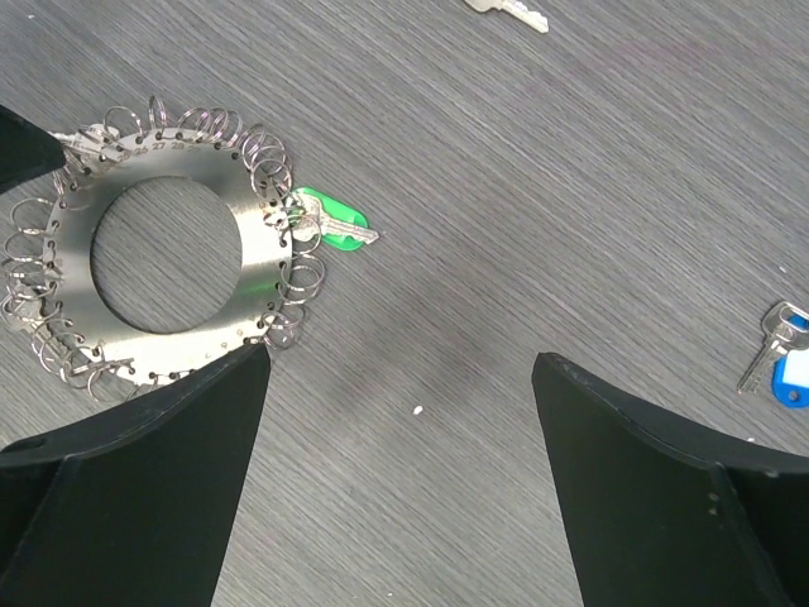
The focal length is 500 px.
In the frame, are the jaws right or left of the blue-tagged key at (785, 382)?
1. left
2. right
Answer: 1
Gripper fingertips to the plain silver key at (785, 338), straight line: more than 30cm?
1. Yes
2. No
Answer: 2
